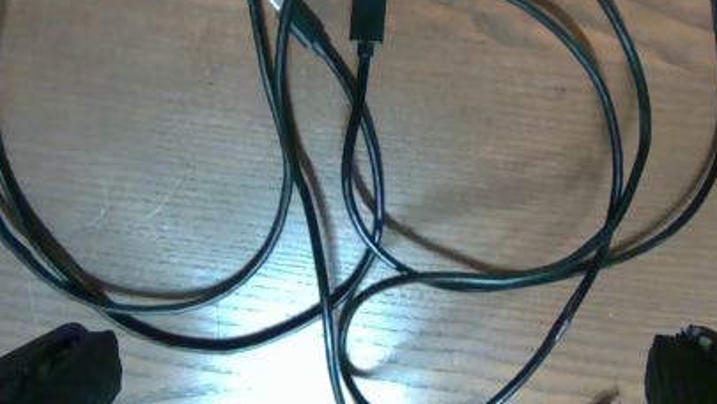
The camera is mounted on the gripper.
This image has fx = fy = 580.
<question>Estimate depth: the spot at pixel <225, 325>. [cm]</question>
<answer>Around 28.9 cm.</answer>
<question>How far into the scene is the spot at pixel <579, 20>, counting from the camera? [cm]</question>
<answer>26.0 cm or so.</answer>
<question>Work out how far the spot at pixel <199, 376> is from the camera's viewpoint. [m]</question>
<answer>About 0.295 m.</answer>
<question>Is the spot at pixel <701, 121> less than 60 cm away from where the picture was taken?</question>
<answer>Yep</answer>
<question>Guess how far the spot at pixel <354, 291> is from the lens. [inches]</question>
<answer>Roughly 11.3 in.</answer>
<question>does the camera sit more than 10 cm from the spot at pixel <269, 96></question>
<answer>Yep</answer>
